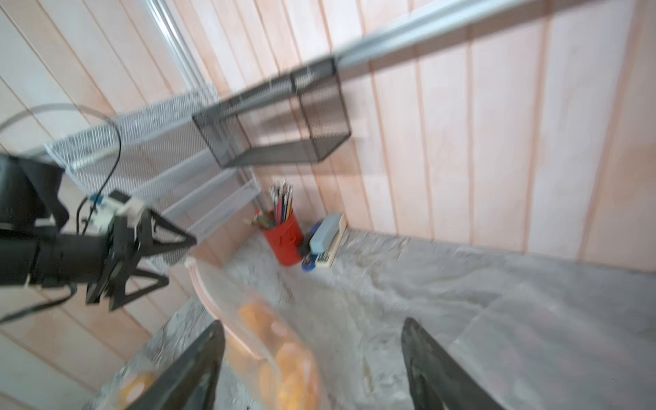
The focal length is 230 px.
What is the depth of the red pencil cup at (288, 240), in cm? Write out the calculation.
Actual size ≈ 8.4 cm
Edge pixels: (272, 249), (301, 233)
Size in pixels = √((301 − 272)² + (249 − 233)²) = 33 px
Distance from the camera = focal length × actual size / size in pixels = 230 × 8.4 / 33 = 58.5 cm
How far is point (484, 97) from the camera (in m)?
0.341
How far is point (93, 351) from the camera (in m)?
0.539
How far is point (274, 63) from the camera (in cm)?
50.3
